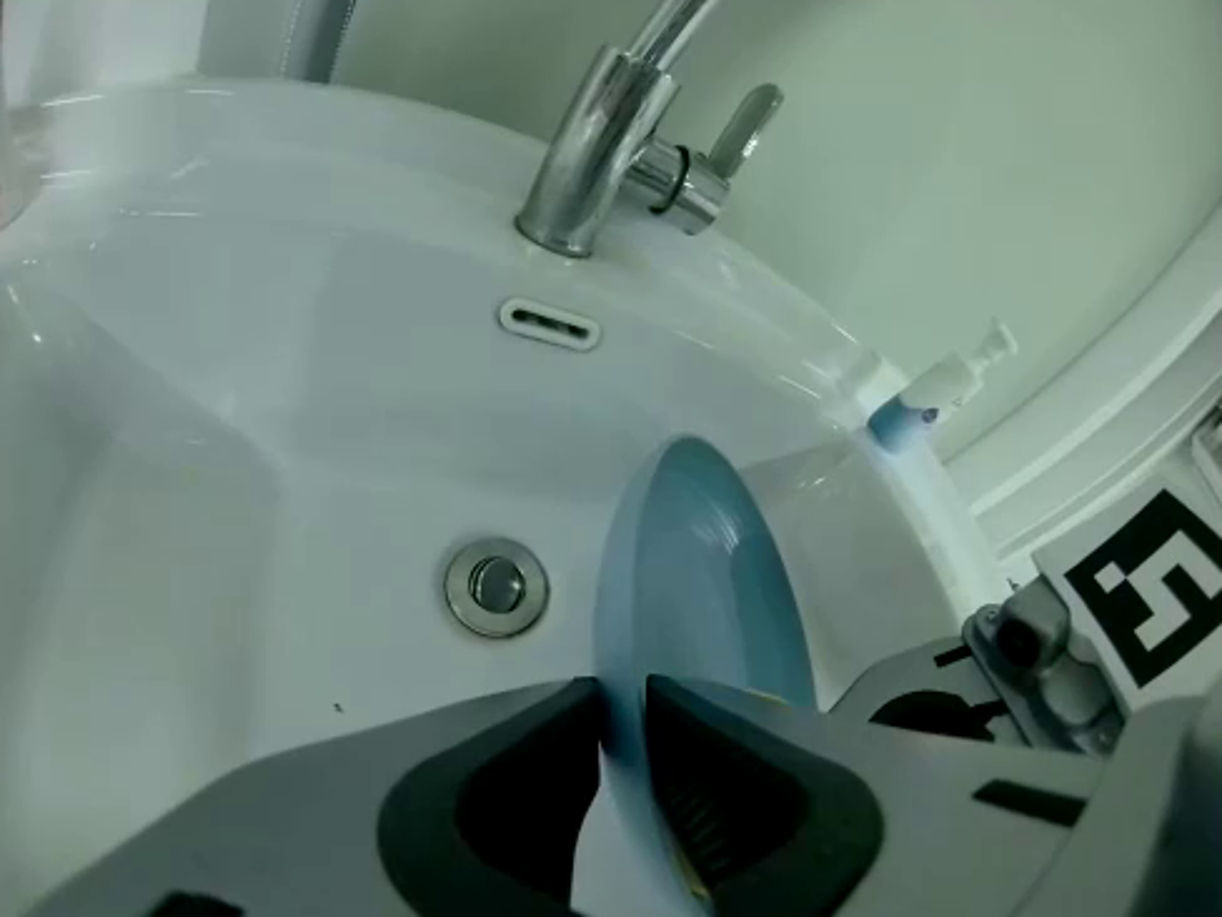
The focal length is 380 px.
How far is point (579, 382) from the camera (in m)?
0.214
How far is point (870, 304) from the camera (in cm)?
48.3
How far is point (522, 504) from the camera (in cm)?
25.0
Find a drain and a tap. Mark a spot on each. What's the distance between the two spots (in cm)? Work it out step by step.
Drain: at (497, 590), depth ≈ 21.8 cm
Tap: at (607, 149), depth ≈ 15.0 cm
Gap in the image plane ≈ 23.9 cm
Depth gap = 21.8 − 15.0 = 6.8 cm
Total distance = √(gap in the image plane² + depth gap²) = √(23.9² + 6.8²) = 24.8 cm
